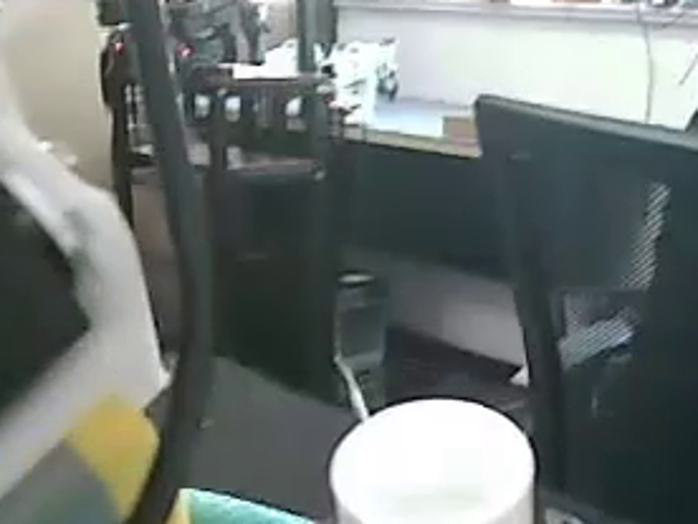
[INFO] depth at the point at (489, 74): 2.80 m
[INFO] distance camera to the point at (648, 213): 0.69 m
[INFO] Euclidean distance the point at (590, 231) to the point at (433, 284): 1.74 m
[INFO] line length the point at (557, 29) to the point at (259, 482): 2.27 m
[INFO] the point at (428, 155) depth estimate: 2.31 m
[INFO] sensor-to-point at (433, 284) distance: 2.46 m
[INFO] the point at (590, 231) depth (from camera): 0.72 m
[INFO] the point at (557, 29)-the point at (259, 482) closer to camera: the point at (259, 482)
